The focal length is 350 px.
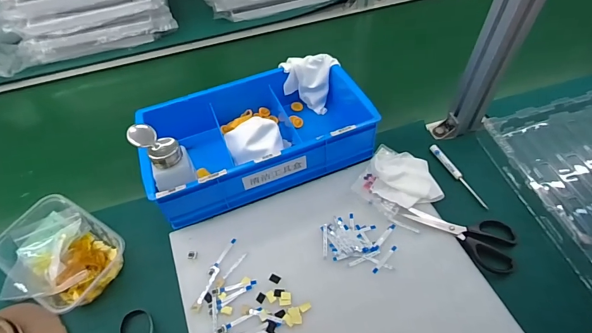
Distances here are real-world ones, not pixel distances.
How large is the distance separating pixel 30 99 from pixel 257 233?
717 millimetres

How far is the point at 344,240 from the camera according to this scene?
0.503 m

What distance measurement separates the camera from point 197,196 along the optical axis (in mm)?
512

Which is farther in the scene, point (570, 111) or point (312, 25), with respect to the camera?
point (312, 25)

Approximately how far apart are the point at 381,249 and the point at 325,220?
88 mm

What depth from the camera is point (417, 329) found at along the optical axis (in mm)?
428

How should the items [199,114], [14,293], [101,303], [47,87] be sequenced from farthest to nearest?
[47,87], [199,114], [101,303], [14,293]

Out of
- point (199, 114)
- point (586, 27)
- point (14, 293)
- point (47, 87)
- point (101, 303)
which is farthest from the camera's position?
point (586, 27)

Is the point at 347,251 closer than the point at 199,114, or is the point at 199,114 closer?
the point at 347,251

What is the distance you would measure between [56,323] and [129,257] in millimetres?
116

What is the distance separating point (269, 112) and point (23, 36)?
0.584 meters

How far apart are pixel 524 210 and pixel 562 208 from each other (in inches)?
1.89

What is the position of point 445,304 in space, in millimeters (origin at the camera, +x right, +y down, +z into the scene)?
(186, 171, 441)

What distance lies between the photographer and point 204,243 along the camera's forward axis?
0.520m

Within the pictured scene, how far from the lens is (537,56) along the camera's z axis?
1.249 m

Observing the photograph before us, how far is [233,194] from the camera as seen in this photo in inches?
20.89

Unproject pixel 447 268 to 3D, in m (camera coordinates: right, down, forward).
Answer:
(0.201, 0.135, 0.472)

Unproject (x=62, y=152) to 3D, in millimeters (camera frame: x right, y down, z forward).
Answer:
(-599, -35, 911)

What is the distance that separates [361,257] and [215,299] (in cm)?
20.3

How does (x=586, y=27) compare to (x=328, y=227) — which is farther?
(x=586, y=27)

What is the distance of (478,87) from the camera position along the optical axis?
0.530 m

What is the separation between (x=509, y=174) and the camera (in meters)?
0.552

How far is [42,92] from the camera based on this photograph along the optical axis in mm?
856
